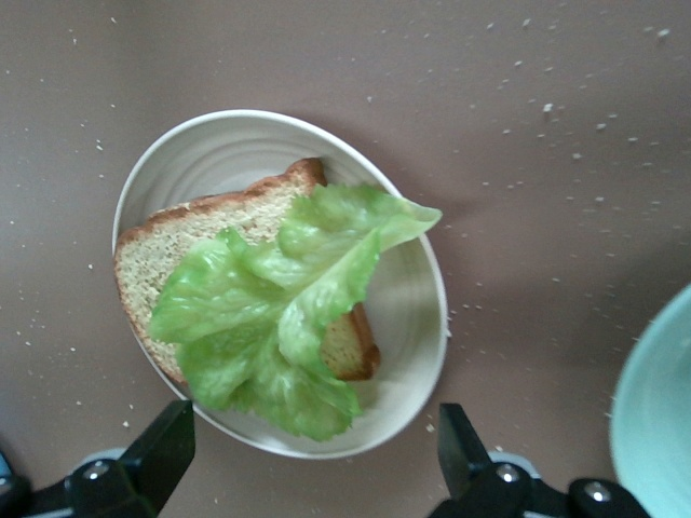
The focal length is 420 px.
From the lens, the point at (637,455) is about 18.4 cm away.
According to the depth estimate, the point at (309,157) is 20.2 cm from the camera.
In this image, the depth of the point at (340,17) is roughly 18.9 cm.
